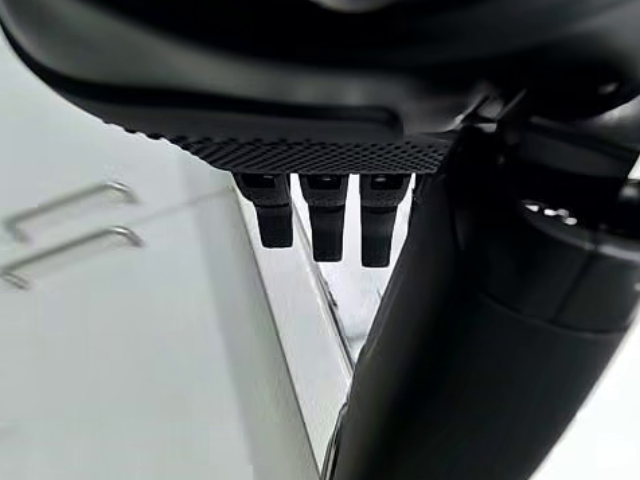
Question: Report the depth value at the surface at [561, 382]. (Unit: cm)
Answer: 6.6 cm

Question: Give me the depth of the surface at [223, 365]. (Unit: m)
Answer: 0.368 m

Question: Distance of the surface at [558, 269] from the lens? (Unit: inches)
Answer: 2.2 in

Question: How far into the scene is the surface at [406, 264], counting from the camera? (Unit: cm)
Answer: 7.5 cm

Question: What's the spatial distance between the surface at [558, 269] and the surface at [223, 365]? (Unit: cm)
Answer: 35.0 cm

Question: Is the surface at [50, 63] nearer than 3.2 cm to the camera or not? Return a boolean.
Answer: false

